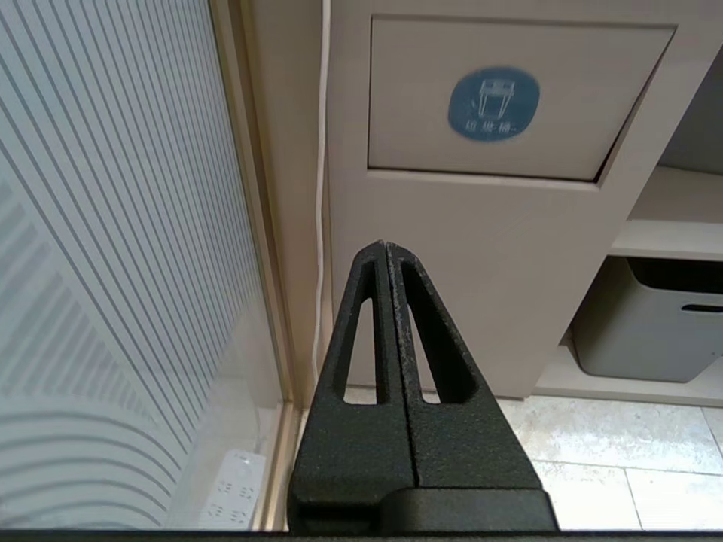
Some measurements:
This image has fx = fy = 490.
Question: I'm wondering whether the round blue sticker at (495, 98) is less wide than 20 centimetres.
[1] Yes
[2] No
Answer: [1]

